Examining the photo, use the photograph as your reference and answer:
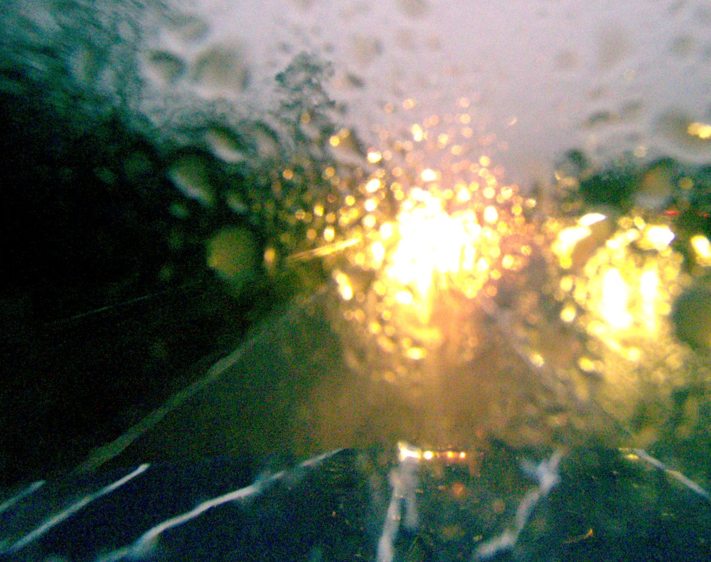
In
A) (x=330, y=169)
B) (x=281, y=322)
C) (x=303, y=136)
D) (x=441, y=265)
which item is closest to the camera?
(x=281, y=322)

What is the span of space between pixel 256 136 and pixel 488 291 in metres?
26.4

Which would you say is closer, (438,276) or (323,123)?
(438,276)

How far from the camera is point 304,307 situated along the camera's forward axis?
363 inches

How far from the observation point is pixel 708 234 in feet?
45.7

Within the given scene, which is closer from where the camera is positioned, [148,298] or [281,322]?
[281,322]

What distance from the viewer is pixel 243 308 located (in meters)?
8.90

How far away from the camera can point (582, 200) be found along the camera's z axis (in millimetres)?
70067

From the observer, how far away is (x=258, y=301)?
9.75 meters

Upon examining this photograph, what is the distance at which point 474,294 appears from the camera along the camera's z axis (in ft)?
31.3

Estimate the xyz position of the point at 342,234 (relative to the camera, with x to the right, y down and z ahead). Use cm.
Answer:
(-139, -544, 5244)

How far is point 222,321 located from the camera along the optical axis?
8.08m

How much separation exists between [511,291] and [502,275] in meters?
2.76

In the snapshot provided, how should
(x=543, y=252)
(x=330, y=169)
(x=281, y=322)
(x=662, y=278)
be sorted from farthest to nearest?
(x=330, y=169), (x=543, y=252), (x=662, y=278), (x=281, y=322)

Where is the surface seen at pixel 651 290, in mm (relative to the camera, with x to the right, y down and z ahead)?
(6348, 235, 8980)

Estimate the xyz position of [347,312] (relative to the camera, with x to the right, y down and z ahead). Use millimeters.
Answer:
(-120, 565, 8464)

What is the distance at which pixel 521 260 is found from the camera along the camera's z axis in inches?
633

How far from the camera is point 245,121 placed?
2836 centimetres

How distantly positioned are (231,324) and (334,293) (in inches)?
129

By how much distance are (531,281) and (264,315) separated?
21.5 ft

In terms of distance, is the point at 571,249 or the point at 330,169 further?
the point at 330,169

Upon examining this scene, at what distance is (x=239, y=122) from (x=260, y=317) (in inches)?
919

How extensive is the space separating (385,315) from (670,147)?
6.04 m
